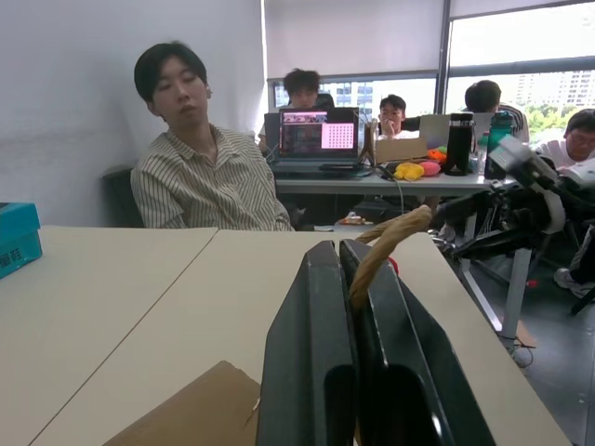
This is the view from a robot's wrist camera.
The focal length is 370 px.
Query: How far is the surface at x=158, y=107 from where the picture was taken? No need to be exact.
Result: 94 centimeters.
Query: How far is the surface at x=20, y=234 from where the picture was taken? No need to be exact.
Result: 62 centimeters.
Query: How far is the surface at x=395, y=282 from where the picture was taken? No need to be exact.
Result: 7 centimeters.
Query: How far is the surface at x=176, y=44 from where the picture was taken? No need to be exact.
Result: 93 centimeters.
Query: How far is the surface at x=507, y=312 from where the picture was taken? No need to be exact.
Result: 123 centimeters.
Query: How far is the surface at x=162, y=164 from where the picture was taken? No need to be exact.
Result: 94 centimeters.
